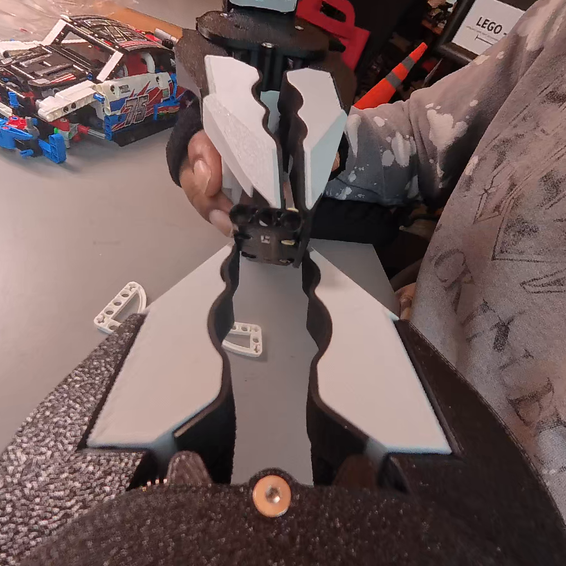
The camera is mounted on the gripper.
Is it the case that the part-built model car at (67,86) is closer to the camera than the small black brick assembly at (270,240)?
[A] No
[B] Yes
A
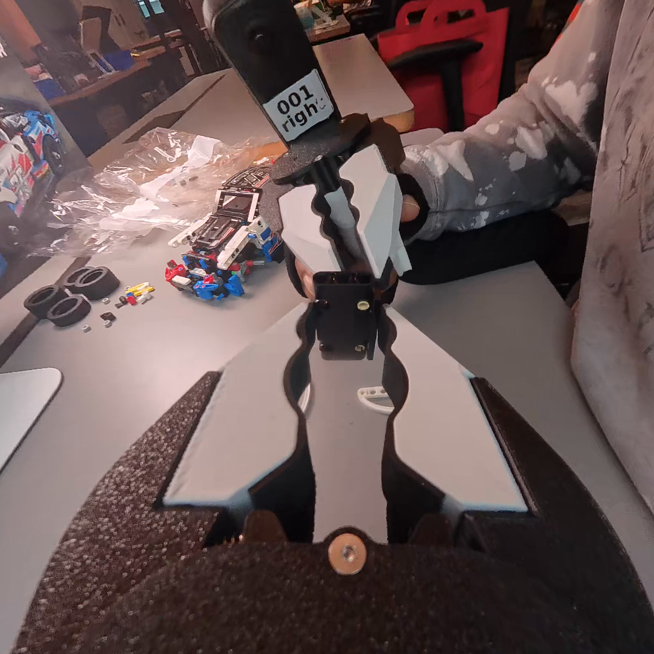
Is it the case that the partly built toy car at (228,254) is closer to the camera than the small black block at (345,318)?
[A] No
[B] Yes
A
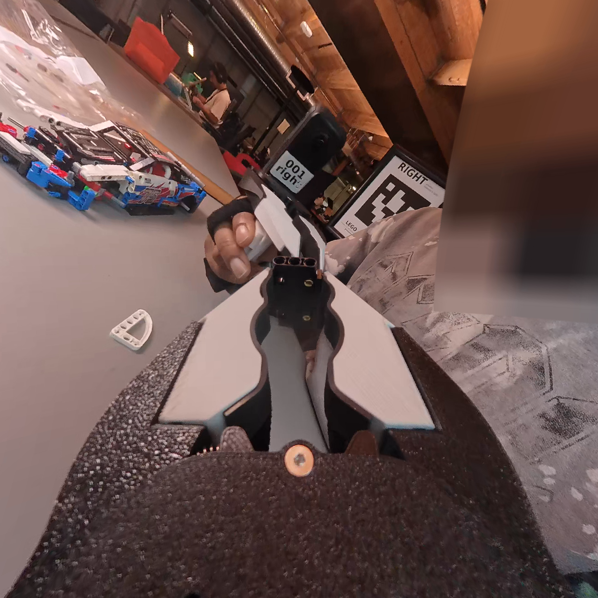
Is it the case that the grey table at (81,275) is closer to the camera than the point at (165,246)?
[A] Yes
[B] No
A
